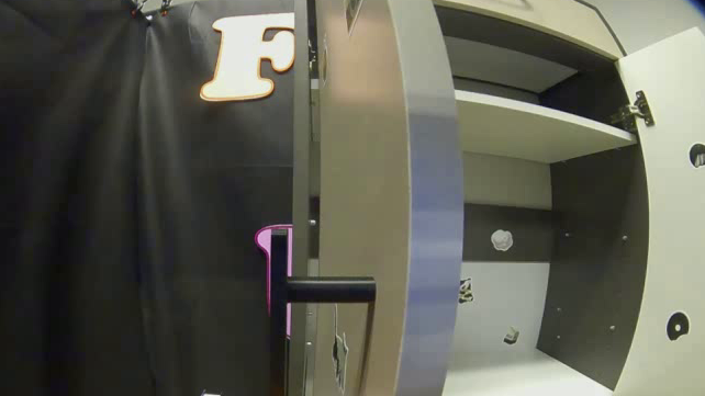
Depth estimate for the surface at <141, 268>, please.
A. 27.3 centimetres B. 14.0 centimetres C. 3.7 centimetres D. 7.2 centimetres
A
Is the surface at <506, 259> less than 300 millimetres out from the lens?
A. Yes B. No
A
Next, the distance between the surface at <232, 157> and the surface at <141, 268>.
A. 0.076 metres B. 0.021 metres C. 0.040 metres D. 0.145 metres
D
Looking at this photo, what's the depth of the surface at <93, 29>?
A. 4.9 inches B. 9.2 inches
B
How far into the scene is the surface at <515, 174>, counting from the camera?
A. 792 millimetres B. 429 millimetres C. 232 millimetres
C
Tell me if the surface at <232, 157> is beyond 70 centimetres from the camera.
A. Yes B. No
B
